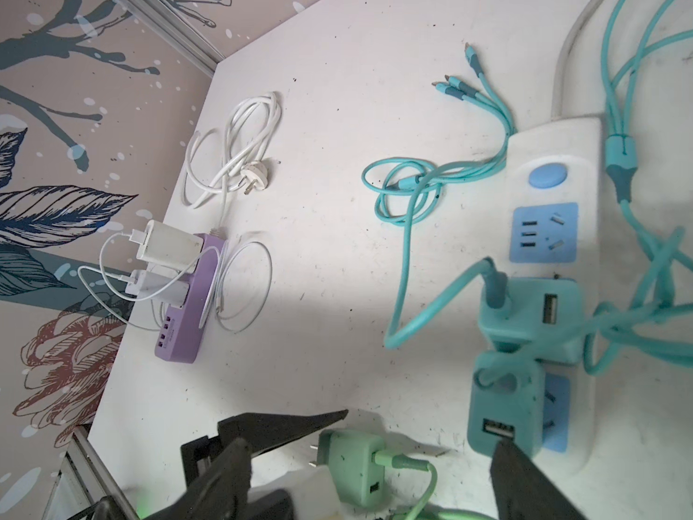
[request] Suppose the plug were placed in the purple power strip near <177, 328>'s spot. Would it appear smaller in the camera image than it does now?
[reply] yes
[request] Suppose a robot must pull the purple power strip near <177, 328>, not push it, so it ends up further off-centre in the image. Which side of the purple power strip near <177, 328> should the gripper hold, left or right?
[reply] left
[request] If my eyes are on the purple power strip near <177, 328> and I'm where the camera is, should I glance left or right to spot the free blue socket?
[reply] right
[request] Which direction, right or left, would the plug need to go to end up on the other side of the white power strip near <553, 143> as seen by the camera?
[reply] right
[request] Does nudging the plug toward the right edge of the picture mean closing in on the free blue socket sideways?
[reply] yes
[request] Trimming the image from the top edge downward, which of the white power strip near <553, 143> or the plug stays visible longer?
[reply] the plug
